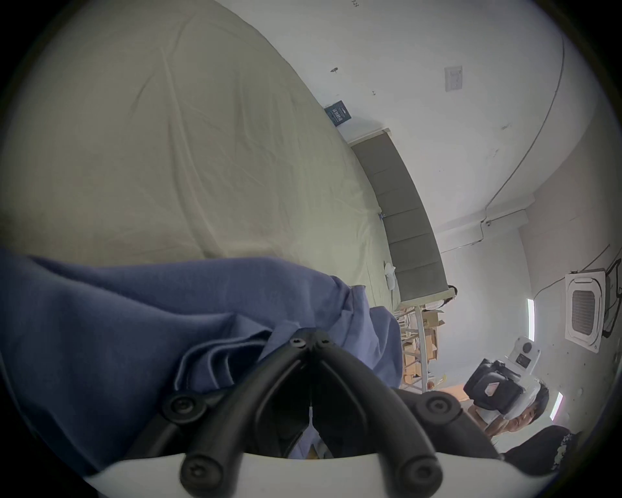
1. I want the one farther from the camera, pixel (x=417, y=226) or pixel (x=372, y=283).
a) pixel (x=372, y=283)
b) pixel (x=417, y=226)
b) pixel (x=417, y=226)
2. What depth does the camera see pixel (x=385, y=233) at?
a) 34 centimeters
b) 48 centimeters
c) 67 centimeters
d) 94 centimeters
d) 94 centimeters
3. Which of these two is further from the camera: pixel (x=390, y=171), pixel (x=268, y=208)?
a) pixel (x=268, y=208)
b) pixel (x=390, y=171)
b) pixel (x=390, y=171)
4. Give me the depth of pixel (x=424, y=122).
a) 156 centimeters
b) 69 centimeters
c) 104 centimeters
c) 104 centimeters
